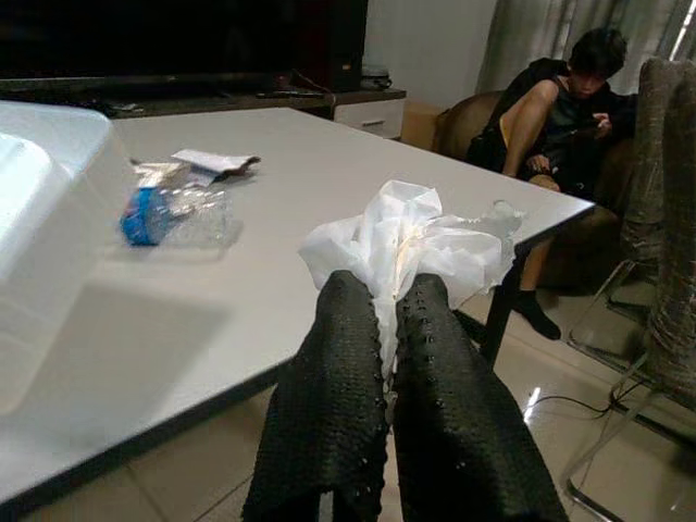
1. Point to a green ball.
No green ball visible
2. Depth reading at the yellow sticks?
No yellow sticks in this image
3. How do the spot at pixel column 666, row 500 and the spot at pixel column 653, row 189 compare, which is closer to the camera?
The spot at pixel column 666, row 500
